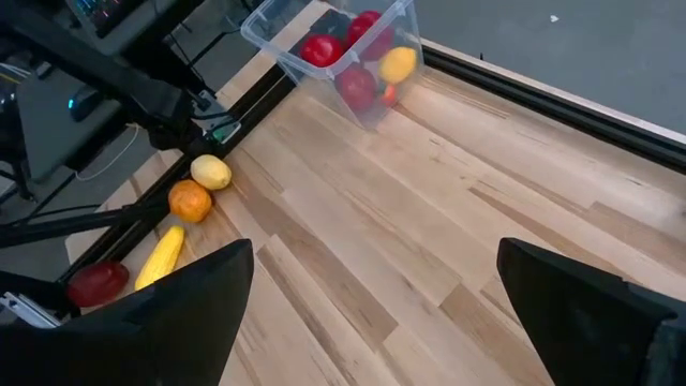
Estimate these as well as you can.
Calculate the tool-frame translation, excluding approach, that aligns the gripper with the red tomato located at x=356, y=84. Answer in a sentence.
For a straight-on approach to the red tomato located at x=356, y=84, shift the end effector 3 mm left and 29 mm up.
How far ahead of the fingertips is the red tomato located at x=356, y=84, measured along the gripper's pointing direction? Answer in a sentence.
Moving straight along its axis, the tool tip reaches the level of the red tomato located at x=356, y=84 after 391 mm.
